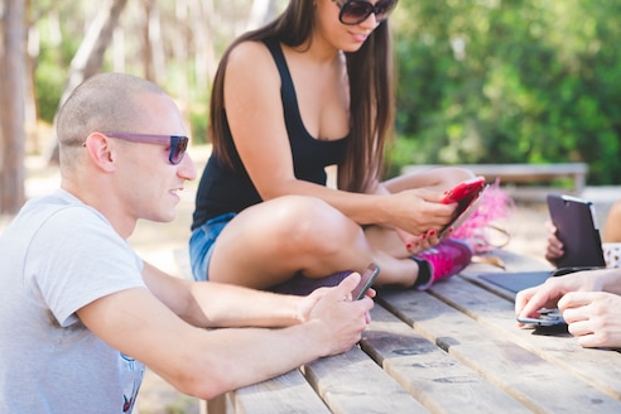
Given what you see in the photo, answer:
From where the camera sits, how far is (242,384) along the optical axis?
193cm

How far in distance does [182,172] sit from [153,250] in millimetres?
7643

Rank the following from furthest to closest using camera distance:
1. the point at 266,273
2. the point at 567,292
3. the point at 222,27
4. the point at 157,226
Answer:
the point at 222,27 → the point at 157,226 → the point at 266,273 → the point at 567,292

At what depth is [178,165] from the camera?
7.09 ft

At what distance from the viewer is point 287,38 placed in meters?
3.40

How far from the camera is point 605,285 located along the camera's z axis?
2510mm

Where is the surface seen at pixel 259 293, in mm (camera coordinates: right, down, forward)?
(-150, 254, 2594)

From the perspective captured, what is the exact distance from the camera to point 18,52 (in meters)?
11.8

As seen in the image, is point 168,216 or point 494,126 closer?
point 168,216

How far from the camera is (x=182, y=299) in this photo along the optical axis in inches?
104

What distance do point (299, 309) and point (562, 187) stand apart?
10690 millimetres

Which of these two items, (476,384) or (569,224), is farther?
(569,224)

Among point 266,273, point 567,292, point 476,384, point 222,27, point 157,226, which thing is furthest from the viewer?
point 222,27

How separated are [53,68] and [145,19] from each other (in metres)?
7.86

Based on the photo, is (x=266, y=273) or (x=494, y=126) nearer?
(x=266, y=273)

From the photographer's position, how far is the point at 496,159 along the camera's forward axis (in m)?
12.7

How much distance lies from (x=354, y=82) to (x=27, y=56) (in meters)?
26.5

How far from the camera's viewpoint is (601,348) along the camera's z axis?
2205 millimetres

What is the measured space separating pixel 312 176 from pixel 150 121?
1.47m

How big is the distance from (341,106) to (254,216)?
0.89m

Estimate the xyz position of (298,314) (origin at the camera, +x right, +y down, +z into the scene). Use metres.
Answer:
(-0.03, 0.30, 2.43)

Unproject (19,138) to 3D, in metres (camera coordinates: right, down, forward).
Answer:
(-3.89, -0.92, 11.77)

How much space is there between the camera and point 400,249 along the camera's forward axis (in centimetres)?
320
